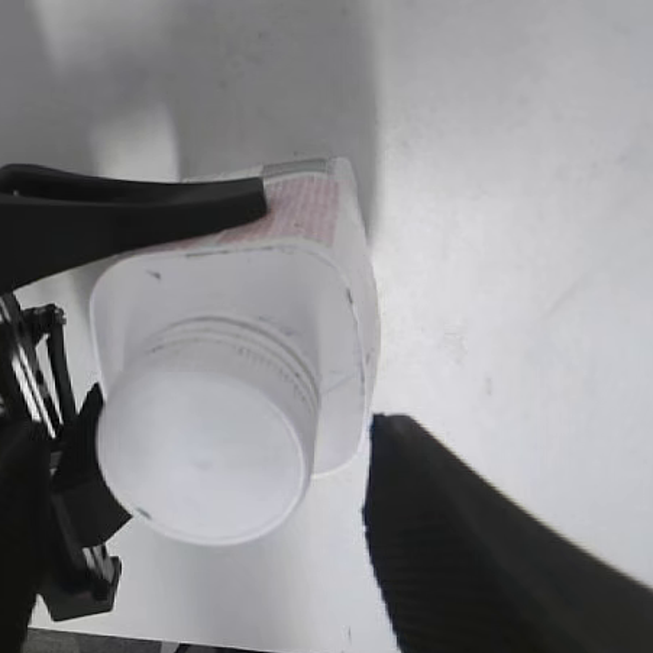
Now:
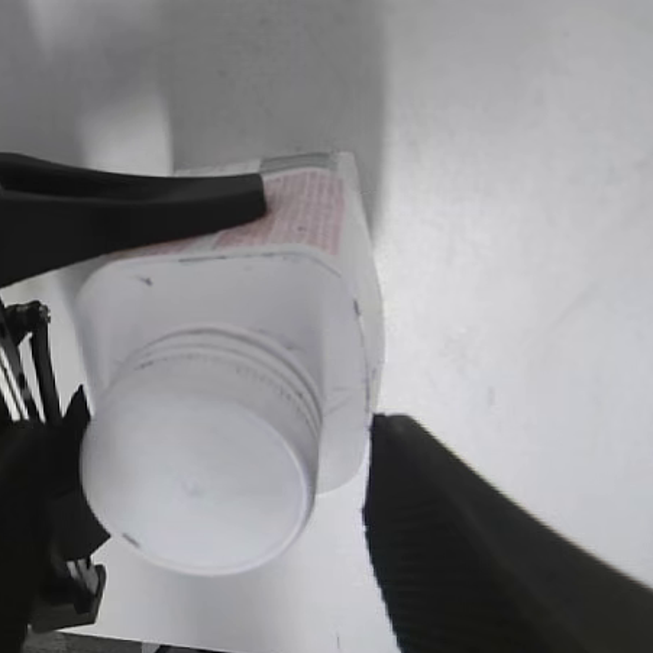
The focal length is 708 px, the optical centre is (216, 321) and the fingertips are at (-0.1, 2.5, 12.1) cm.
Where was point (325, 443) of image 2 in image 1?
[322, 421]
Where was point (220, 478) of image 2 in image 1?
[225, 451]
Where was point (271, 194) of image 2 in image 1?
[271, 197]
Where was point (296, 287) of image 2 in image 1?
[293, 277]
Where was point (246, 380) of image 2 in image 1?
[248, 360]
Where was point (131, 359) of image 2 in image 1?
[143, 345]
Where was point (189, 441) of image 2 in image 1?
[196, 417]
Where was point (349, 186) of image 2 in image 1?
[345, 188]
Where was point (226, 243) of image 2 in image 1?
[229, 240]
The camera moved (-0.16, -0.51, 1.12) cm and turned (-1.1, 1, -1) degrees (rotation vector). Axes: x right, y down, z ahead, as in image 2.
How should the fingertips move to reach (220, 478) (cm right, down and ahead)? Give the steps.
Match in image 1: (225, 451)
Lens distortion: small
Corrected for the turn = (225, 451) rotated by (1.1, -1, 1) degrees = (210, 437)
Disparity in y = 437 − 478 = -41 px
Pixels from centre = 437 − 321 = 116 px
Depth = (focal length × move down − pixels from centre × move ahead) / disparity = (708 × (-0.51) − 116 × 1.12) / (-41) = (-361.08 − 129.92) / (-41) = -491 / (-41) = 12.0 cm
Right of the camera = (x − centre x) × depth / focal length = (220 − 216) × 12.0 / 708 = 0.1 cm
Down from the camera = (y − centre y) × depth / focal length = (478 − 321) × 12.0 / 708 = 2.7 cm
Offset = (right, down, depth) − fingertips = (0.1, 2.7, 12.0) − (-0.1, 2.5, 12.1) = (0.2, 0.2, -0.1) cm
Between the fingers? yes
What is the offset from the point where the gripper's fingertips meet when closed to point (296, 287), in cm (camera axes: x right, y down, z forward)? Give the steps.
Match in image 1: (293, 277)
Lens distortion: small
Corrected for the turn = (293, 277) rotated by (1.1, -1, 1) degrees = (281, 265)
Disparity in y = 265 − 287 = -22 px
Pixels from centre = 265 − 321 = -56 px
Depth = (focal length × move down − pixels from centre × move ahead) / disparity = (708 × (-0.51) − (-56) × 1.12) / (-22) = (-361.08 − (-62.72)) / (-22) = -298.36 / (-22) = 13.6 cm
Right of the camera = (x − centre x) × depth / focal length = (296 − 216) × 13.6 / 708 = 1.5 cm
Down from the camera = (y − centre y) × depth / focal length = (287 − 321) × 13.6 / 708 = -0.7 cm
Offset = (right, down, depth) − fingertips = (1.5, -0.7, 13.6) − (-0.1, 2.5, 12.1) = (1.6, -3.2, 1.5) cm
Between the fingers? no
